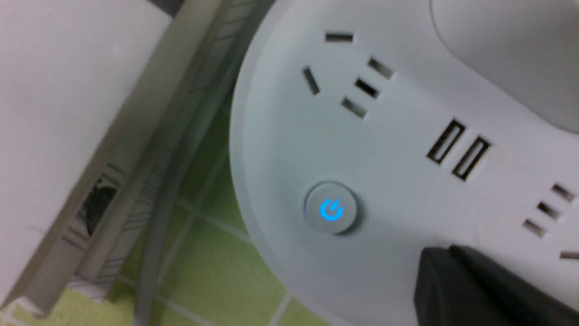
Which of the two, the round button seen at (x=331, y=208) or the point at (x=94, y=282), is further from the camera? the point at (x=94, y=282)
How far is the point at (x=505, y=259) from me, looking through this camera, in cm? 12.1 cm
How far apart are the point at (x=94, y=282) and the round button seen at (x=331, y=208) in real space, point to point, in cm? 10.0 cm
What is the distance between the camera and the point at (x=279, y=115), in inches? 4.7 in
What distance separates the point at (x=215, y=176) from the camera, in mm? 154 mm
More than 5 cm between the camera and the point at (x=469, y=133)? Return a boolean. true
